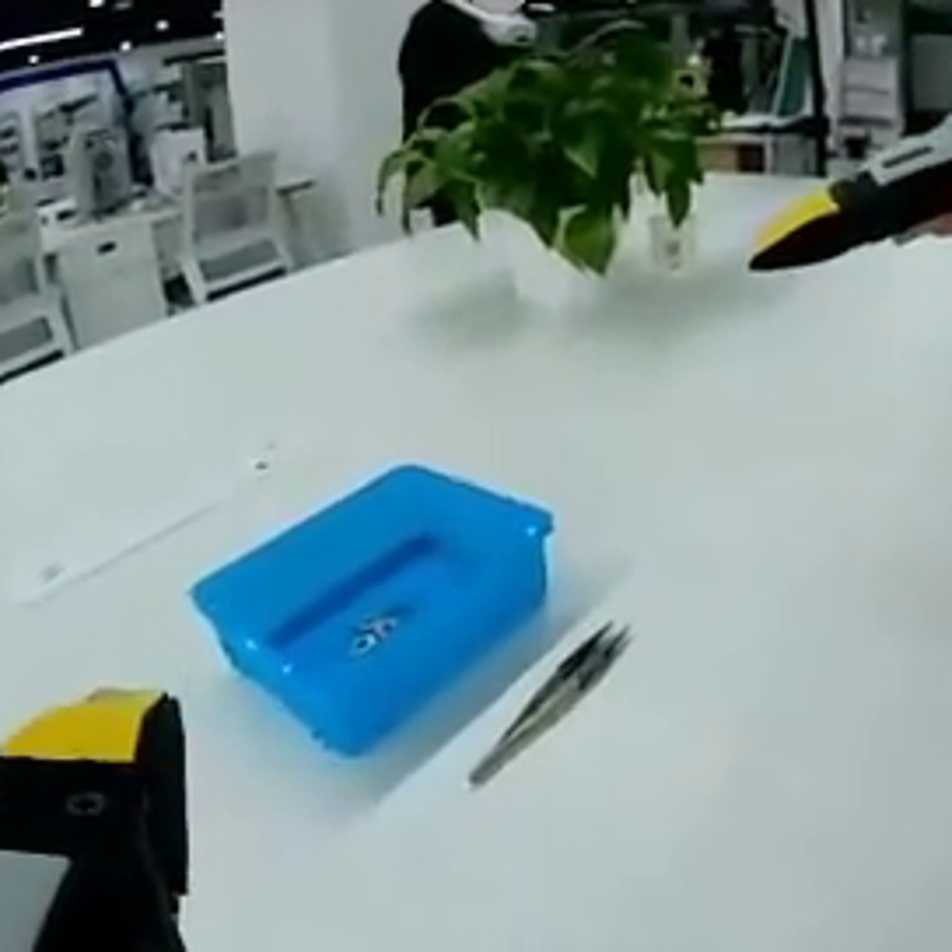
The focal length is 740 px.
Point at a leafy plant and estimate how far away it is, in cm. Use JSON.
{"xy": [551, 141], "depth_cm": 75.3}
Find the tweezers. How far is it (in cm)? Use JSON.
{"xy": [589, 659], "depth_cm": 35.4}
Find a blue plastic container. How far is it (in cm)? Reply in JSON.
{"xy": [372, 600], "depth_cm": 40.4}
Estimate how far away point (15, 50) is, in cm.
428.1
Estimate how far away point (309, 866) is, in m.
0.238
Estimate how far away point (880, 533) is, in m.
0.428
